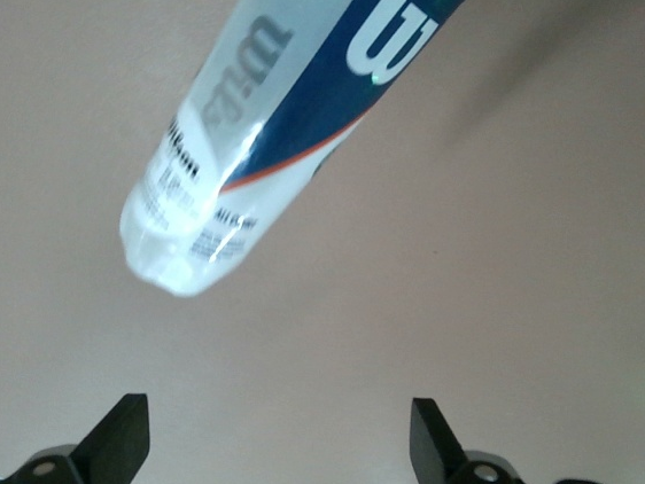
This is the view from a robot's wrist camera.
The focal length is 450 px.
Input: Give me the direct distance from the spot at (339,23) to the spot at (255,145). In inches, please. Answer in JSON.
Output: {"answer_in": 2.3}
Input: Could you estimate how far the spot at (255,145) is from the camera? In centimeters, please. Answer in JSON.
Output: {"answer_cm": 19.0}
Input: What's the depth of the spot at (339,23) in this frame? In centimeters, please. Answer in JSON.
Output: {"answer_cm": 16.1}
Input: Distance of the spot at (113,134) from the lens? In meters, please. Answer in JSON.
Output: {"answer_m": 0.263}
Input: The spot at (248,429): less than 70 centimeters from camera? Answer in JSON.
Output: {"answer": true}
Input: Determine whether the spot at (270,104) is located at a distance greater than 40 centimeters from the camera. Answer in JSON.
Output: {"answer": false}
